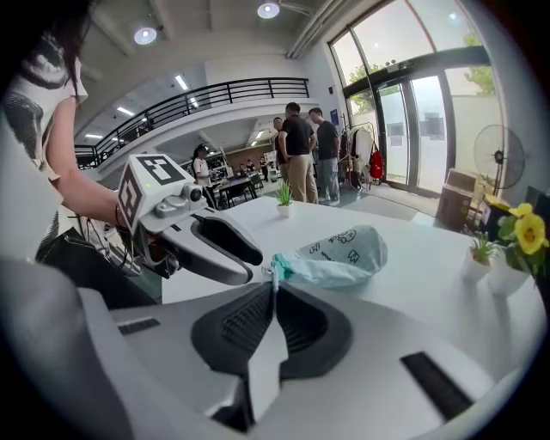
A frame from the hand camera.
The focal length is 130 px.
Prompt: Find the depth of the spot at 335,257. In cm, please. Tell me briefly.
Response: Maybe 19.7 cm.

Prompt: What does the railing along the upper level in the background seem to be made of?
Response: The railing seems to be made of dark metal.

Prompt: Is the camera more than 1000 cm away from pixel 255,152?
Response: No.

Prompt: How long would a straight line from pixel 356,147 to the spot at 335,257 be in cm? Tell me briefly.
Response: roughly 339.2 cm

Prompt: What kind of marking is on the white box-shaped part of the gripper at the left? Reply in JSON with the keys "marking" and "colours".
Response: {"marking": "square fiducial-style pattern", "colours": ["black", "white"]}

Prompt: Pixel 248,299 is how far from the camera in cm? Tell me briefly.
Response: Somewhere near 7.4 cm.

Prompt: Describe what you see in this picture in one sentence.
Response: A fisheye view shows gripper jaws at a white table with a crumpled light teal bag and small potted plants on it, while people stand in a large room with glass doors behind.

